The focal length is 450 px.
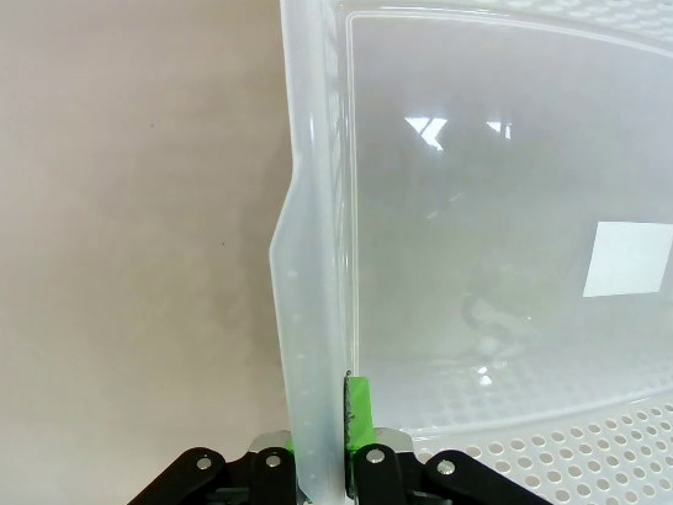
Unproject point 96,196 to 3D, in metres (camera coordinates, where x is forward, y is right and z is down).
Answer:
(0.160, -0.096, -0.023)

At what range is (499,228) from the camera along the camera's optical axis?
17.5 centimetres

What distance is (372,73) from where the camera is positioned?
0.151 meters

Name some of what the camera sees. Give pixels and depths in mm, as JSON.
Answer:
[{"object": "white sticker", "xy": [629, 259], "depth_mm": 186}]

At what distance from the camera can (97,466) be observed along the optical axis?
0.743 ft

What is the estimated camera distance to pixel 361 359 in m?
0.198

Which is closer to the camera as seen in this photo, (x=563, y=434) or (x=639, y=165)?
(x=639, y=165)

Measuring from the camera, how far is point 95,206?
16.2 centimetres

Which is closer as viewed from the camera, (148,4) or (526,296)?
(148,4)

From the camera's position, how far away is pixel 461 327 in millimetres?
192

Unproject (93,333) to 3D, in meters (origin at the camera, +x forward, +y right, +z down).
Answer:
(0.187, -0.115, 0.037)

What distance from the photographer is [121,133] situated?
0.496 ft

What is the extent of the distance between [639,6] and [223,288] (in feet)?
0.667

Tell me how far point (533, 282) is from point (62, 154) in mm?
206

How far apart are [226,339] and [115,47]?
12.9 cm

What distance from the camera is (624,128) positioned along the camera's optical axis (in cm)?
16.3

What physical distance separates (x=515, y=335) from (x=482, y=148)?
8.9 centimetres

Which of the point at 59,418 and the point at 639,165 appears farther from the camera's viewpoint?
the point at 59,418
